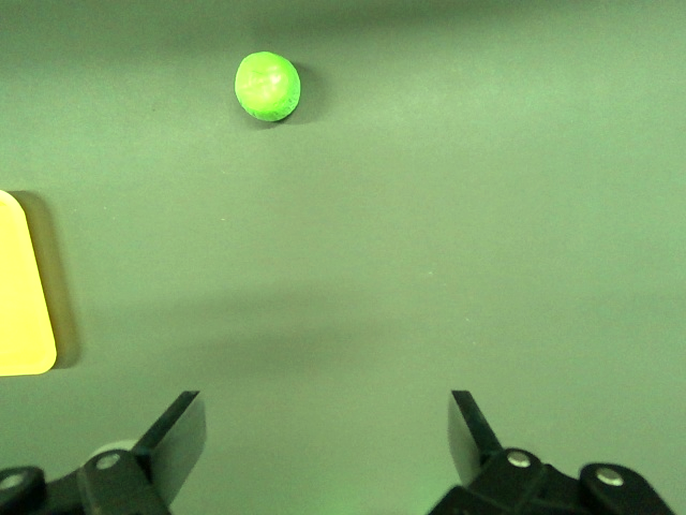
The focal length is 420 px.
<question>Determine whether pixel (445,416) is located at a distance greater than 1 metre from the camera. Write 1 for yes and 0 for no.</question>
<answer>0</answer>
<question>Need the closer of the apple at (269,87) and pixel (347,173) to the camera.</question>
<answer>The apple at (269,87)</answer>
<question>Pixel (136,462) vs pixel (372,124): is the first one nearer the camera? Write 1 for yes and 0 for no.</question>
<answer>1</answer>
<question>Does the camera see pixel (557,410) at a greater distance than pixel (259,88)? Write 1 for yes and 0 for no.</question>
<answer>1</answer>
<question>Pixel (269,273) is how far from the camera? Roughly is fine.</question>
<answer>0.57 metres</answer>
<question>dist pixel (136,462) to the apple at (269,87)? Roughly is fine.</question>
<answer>0.43 metres</answer>
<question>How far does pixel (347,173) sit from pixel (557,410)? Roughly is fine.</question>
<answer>0.46 metres</answer>
